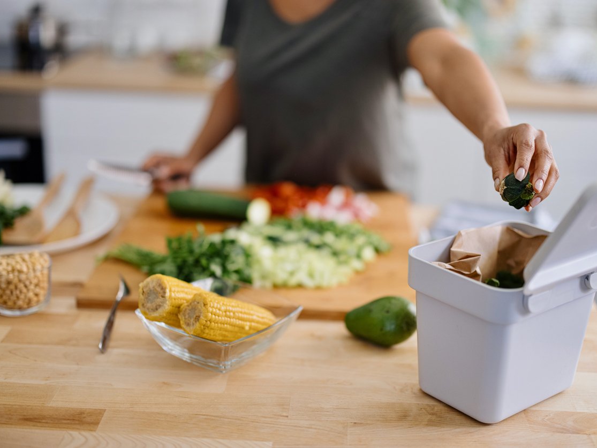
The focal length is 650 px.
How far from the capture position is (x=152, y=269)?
1258 millimetres

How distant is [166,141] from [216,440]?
228 cm

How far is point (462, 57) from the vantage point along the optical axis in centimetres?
125

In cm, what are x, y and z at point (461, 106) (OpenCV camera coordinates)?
(30, -21, 118)

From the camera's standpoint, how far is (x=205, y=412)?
0.90 m

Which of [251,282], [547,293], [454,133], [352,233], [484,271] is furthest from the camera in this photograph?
[454,133]

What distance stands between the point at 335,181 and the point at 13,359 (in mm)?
1065

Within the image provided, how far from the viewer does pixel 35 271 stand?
1113mm

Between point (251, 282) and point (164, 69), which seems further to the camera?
point (164, 69)

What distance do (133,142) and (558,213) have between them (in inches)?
76.0

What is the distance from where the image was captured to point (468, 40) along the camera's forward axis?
3027 millimetres

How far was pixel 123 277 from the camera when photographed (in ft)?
4.13

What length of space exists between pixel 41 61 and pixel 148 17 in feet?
2.38

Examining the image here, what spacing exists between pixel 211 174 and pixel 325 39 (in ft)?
4.75

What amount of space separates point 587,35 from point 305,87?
207 cm

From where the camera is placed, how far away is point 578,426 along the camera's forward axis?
2.87ft

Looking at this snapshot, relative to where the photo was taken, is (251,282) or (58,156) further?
(58,156)

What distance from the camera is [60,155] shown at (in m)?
3.02

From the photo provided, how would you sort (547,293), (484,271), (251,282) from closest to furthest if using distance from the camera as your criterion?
(547,293)
(484,271)
(251,282)

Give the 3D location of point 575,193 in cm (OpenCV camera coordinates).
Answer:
(121, -13, 283)

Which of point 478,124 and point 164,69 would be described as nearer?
point 478,124

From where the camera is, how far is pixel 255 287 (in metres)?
1.23

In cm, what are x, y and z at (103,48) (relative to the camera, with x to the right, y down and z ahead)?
(-104, -93, 347)
